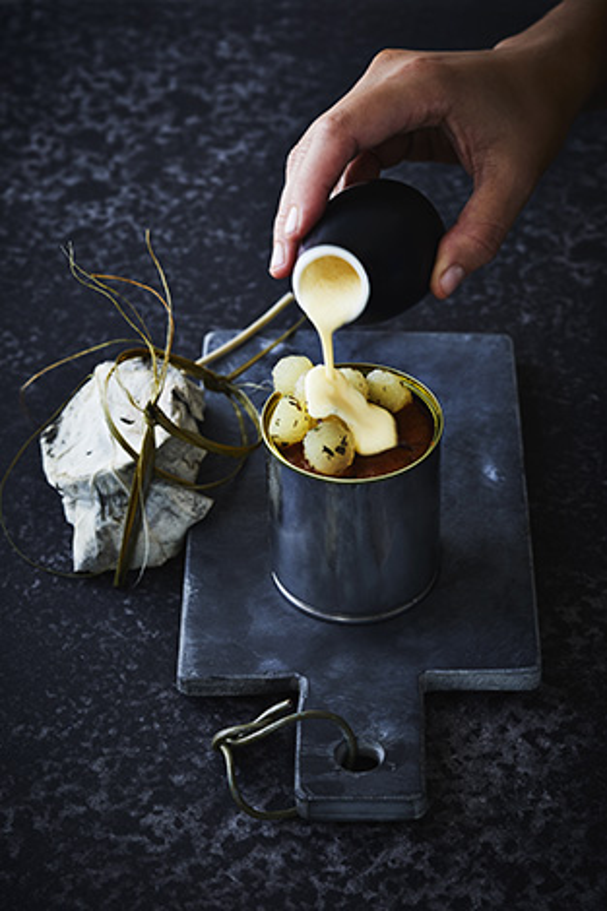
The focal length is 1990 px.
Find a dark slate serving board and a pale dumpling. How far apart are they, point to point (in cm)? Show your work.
Dark slate serving board: pixel (406, 644), depth ≈ 95.4 cm
Pale dumpling: pixel (330, 446), depth ≈ 92.3 cm
Offset across the image ≈ 10.1 cm
Depth offset = 95.4 - 92.3 = 3.1 cm
Straight-line distance = √(offset across the image² + depth offset²) = √(10.1² + 3.1²) = 10.6 cm
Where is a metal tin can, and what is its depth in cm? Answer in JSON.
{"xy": [355, 530], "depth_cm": 93.3}
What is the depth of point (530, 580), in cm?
98.0
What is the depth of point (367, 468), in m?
0.943
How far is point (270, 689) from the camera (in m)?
0.946
